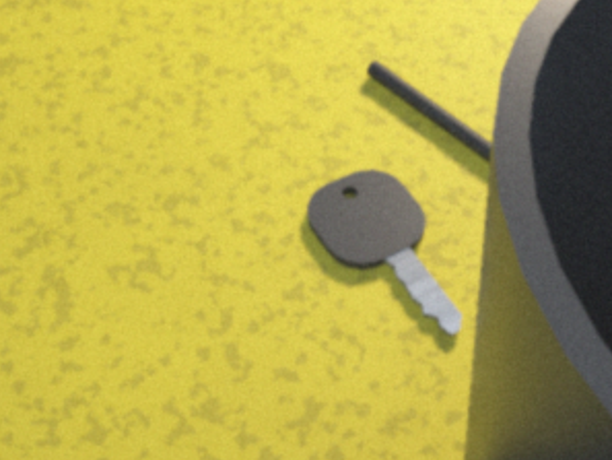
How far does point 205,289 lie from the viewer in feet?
0.639

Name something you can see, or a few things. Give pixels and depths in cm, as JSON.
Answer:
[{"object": "key", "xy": [380, 236], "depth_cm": 20.0}]

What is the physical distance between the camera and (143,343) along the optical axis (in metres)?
0.187

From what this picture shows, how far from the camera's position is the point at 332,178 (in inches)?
8.45

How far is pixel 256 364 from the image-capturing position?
0.600 feet

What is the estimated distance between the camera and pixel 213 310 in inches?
7.53

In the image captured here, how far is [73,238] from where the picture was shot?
20.4 centimetres

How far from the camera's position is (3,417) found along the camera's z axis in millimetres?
177
